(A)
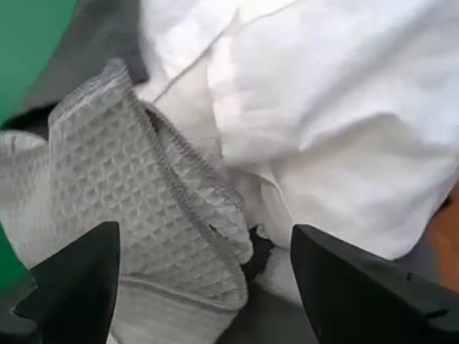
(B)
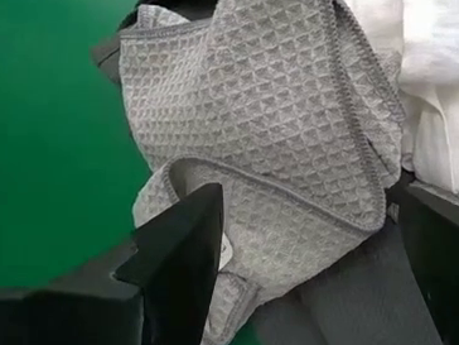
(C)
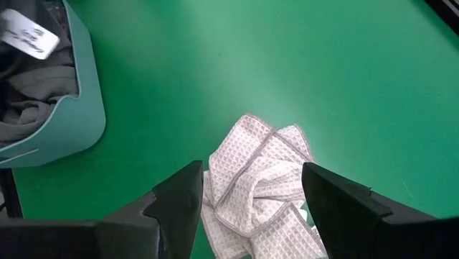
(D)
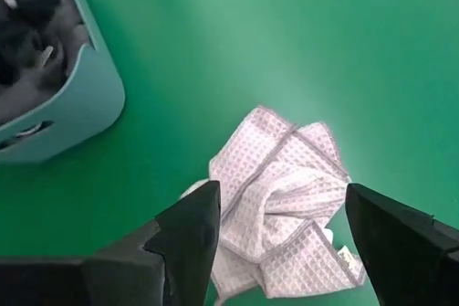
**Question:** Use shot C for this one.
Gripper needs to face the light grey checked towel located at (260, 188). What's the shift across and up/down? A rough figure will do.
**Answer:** 2 cm to the right, 11 cm down.

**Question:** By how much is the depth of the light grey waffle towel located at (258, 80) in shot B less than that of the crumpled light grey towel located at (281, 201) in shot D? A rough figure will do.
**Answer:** 11 cm.

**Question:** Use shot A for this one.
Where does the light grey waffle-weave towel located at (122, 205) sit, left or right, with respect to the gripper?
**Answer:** Left.

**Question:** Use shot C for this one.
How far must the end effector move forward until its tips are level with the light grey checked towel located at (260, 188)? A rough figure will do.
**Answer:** 15 cm.

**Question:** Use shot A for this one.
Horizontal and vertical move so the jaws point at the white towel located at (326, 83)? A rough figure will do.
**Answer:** 5 cm to the right, 3 cm up.

